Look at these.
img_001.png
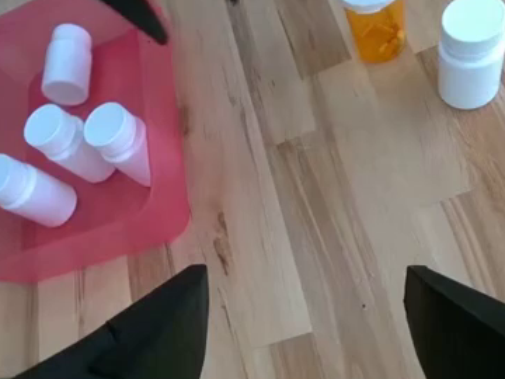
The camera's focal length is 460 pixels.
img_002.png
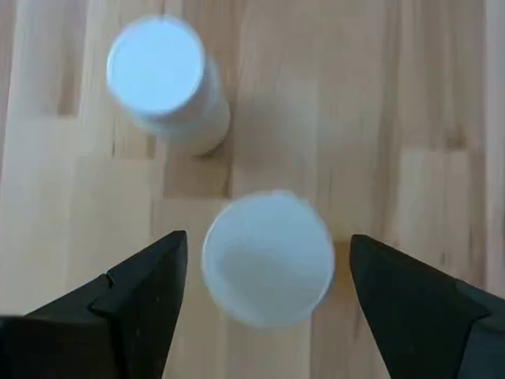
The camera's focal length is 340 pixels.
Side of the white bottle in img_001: right.
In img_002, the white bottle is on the left.
